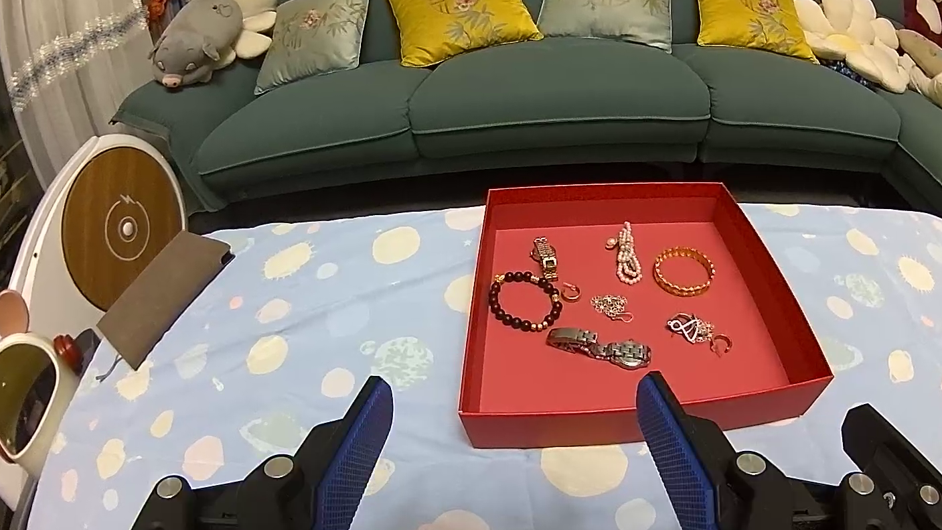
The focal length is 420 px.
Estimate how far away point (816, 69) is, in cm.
88.2
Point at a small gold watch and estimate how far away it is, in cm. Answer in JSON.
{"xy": [546, 256], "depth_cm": 37.1}
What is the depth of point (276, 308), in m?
0.365
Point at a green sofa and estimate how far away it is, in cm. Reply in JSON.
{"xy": [548, 108], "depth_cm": 85.2}
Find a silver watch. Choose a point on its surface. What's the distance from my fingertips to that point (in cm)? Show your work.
Where the fingertips would meet: pixel (515, 384), depth ≈ 13.1 cm
Silver watch: pixel (594, 350), depth ≈ 30.0 cm
Ahead = object depth - fingertip depth = 30.0 - 13.1 = 16.9 cm
Right of the fingertips ≈ 5.8 cm
Down from the fingertips ≈ 1.9 cm
Distance = sqrt(ahead^2 + right^2 + down^2) = sqrt(16.9^2 + 5.8^2 + 1.9^2) = 18.0 cm
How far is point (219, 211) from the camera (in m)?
1.136
